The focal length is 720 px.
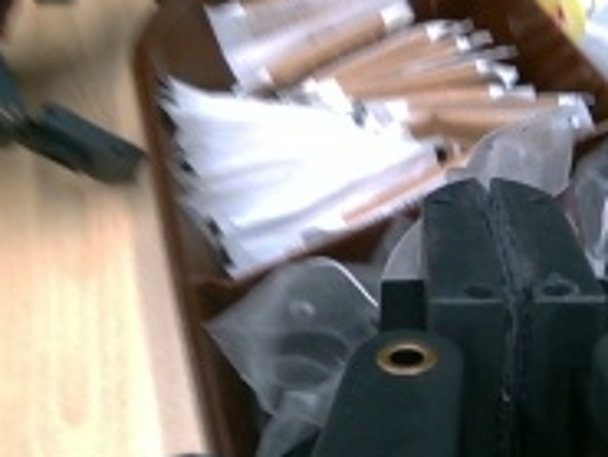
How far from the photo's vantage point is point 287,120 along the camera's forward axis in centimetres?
21.5

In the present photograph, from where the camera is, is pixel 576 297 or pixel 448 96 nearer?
pixel 576 297

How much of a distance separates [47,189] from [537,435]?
262 millimetres

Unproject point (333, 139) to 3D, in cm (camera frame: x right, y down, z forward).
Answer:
(0.9, -2.5, 20.5)

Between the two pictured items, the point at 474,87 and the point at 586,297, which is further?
the point at 474,87

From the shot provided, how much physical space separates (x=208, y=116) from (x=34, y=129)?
0.079 metres

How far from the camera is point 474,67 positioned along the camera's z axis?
0.218 metres

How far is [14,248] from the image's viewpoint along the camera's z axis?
291 millimetres

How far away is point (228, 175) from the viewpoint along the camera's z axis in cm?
20.8

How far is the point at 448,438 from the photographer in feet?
0.195

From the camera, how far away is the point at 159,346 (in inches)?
9.64

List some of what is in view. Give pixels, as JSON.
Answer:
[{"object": "thin clear sachet", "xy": [534, 156]}]

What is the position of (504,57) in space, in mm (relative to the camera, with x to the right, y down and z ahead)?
(67, -57, 229)

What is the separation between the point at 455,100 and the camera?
0.665 feet

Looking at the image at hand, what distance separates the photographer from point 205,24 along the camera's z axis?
25.6cm

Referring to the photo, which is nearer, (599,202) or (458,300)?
(458,300)

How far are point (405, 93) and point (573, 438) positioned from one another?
0.505 ft
